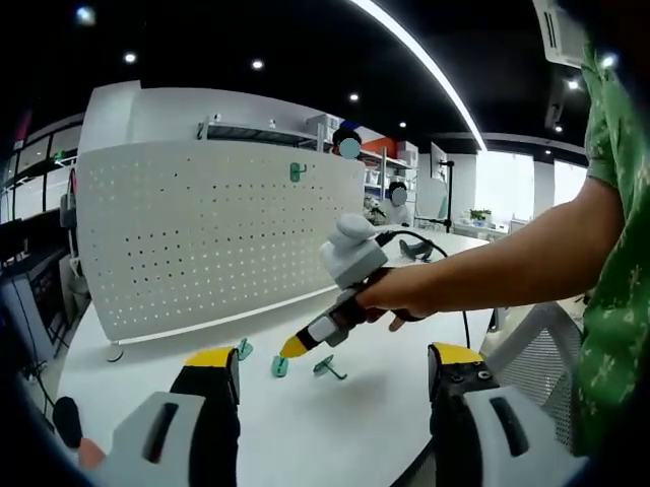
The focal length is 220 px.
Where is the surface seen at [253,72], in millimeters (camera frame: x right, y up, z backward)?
(-1040, 2378, -2026)

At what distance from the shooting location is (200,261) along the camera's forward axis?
1.167 feet

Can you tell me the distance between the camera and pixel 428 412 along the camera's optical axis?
0.680ft

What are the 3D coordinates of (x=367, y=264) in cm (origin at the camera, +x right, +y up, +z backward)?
(4.0, -1.7, -23.2)

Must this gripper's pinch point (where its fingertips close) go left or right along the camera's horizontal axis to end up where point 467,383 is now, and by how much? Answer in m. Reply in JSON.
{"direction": "right", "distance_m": 0.058}

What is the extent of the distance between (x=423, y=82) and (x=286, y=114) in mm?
2221

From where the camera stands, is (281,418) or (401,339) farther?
(401,339)

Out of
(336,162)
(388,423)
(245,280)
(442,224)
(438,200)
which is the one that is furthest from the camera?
(438,200)

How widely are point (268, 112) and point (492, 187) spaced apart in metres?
5.33

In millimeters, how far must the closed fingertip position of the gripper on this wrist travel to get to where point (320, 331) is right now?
123

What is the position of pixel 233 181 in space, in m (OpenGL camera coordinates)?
(-0.187, 0.130, -0.368)

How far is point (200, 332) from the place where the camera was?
14.07 inches

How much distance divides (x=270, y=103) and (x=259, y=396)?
3.41 metres

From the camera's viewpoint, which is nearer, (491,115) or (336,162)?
(336,162)

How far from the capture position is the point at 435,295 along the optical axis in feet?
0.65

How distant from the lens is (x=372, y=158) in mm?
3710

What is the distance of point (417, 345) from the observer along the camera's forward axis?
36.0cm

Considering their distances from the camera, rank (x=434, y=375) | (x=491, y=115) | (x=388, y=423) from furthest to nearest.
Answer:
(x=491, y=115) > (x=388, y=423) > (x=434, y=375)

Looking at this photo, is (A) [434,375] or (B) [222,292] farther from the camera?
(B) [222,292]

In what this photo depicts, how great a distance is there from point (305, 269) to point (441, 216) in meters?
1.98

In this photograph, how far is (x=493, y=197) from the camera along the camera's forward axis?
4.22 m

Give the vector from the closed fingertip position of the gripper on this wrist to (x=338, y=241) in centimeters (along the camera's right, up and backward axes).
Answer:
(1.2, 5.8, -11.7)

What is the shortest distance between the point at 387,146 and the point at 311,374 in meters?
5.09

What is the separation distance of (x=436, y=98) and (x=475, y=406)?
14.116ft

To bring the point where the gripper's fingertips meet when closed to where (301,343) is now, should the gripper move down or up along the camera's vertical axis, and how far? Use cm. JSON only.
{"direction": "down", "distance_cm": 6.9}

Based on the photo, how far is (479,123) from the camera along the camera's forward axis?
10.241 ft

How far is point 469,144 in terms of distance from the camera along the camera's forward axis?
4332 millimetres
